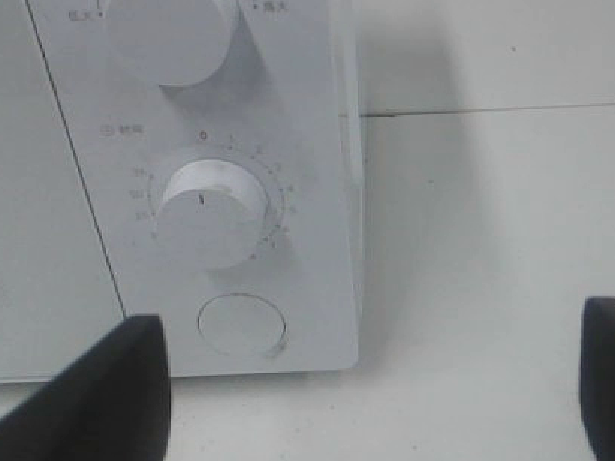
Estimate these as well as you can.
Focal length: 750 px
**Question:** Is the round button seen at (240,324) to your left, gripper-wise?
**Answer:** Yep.

**Question:** Work out how far the gripper fingertips are from the power knob seen at (214,204).
**Answer:** Approx. 15.2 cm.

**Question:** Report the distance the round button seen at (240,324) lies ahead of the fingertips along the gripper's heading.
**Answer:** Approx. 17.1 cm.

